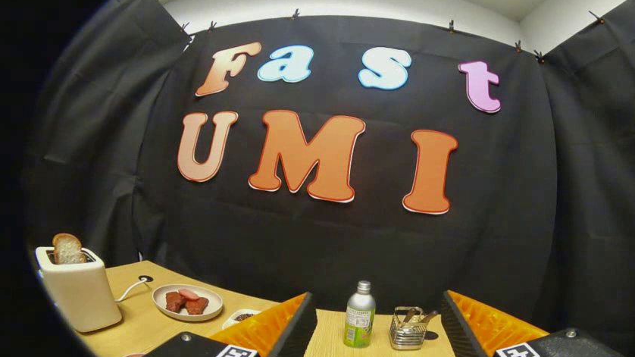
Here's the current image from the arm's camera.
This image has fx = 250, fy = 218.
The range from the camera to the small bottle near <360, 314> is 43.3 centimeters.
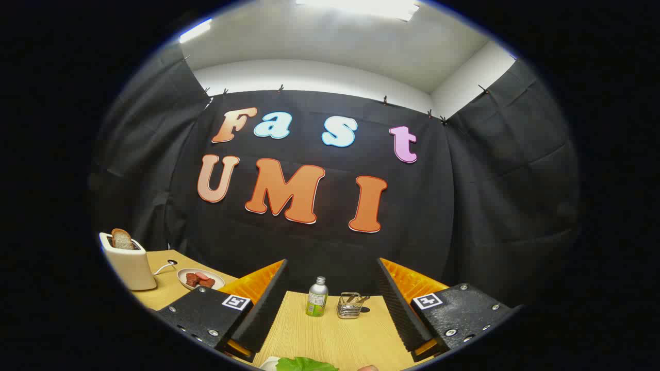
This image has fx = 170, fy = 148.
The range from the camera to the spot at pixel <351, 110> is 101.8 centimeters.
